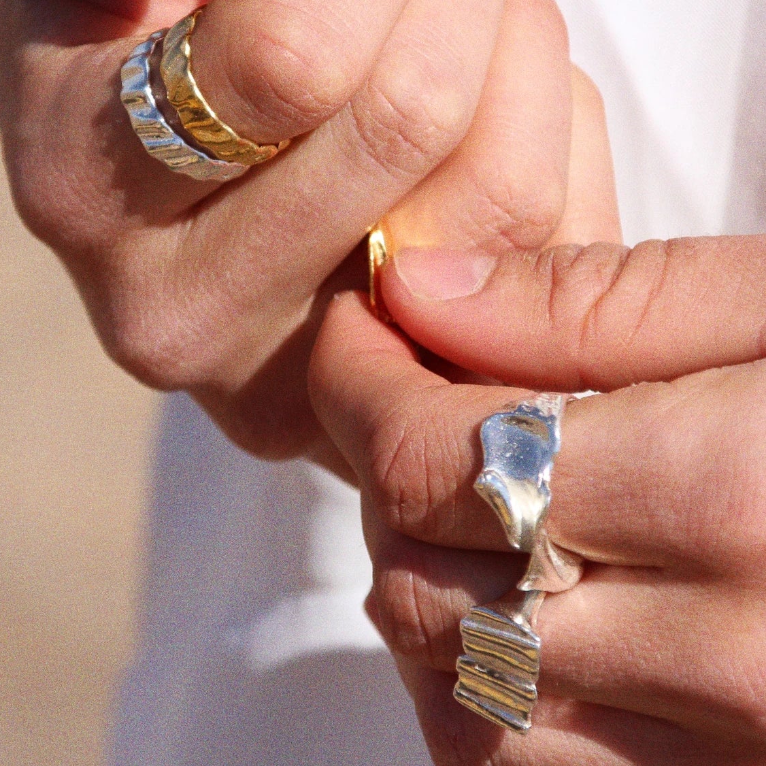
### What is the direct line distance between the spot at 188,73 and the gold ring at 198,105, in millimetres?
4 millimetres.

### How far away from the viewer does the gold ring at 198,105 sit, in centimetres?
25.2 centimetres.

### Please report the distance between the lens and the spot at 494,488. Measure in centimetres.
22.4 centimetres.

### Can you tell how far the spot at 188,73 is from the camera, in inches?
9.9 inches.

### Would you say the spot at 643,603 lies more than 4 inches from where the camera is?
Yep.

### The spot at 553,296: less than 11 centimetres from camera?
Nope.

